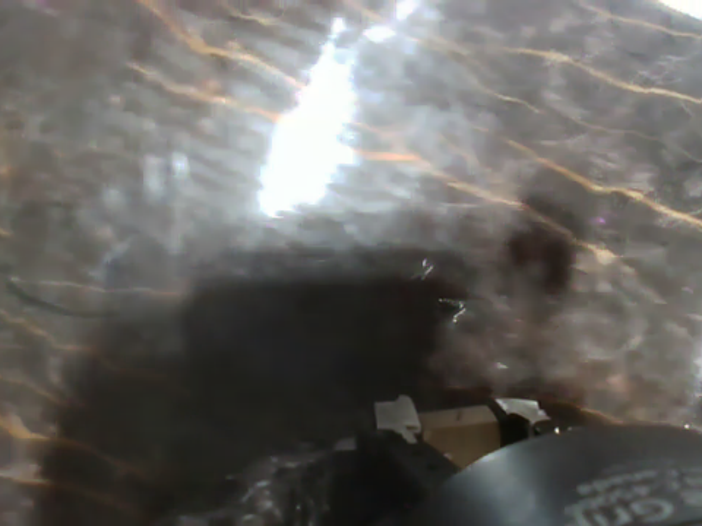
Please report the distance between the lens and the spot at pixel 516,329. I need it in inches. Approximately 9.7 inches.
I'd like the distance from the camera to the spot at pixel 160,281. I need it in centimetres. Somewhere near 23.2 centimetres.
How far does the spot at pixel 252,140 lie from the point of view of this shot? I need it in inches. Its depth is about 9.1 inches.
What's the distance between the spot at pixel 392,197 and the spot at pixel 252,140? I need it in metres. Approximately 0.054 metres.
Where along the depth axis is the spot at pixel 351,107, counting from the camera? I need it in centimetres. Estimated at 23.4 centimetres.
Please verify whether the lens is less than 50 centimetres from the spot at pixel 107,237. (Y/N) Y
